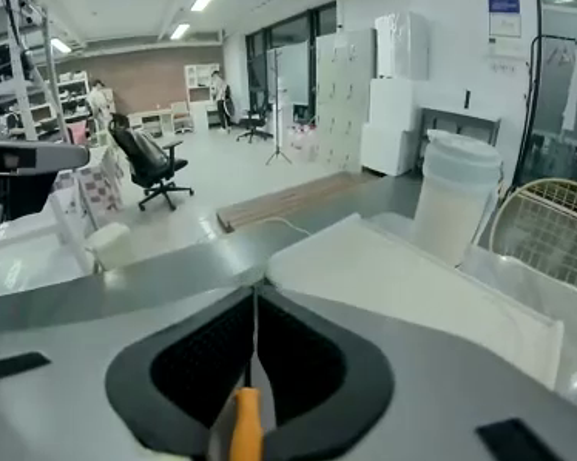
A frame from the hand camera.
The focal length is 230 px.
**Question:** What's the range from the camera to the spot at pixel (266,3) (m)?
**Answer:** 3.14 m

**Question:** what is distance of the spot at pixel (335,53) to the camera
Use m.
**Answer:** 2.27 m

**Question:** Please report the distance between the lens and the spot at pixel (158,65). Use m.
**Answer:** 4.34 m

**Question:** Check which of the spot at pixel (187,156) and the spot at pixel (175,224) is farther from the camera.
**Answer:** the spot at pixel (187,156)

